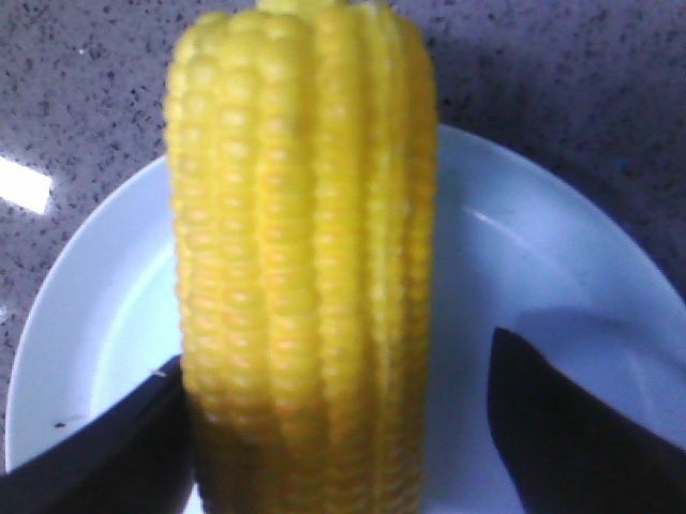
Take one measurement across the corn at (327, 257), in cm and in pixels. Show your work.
True span ≈ 4.7 cm
Endpoints: (178, 257), (430, 257)
Apparent span = 430 - 178 = 252 px
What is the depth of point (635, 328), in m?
0.12
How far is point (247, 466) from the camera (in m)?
0.10
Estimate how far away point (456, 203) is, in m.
0.13
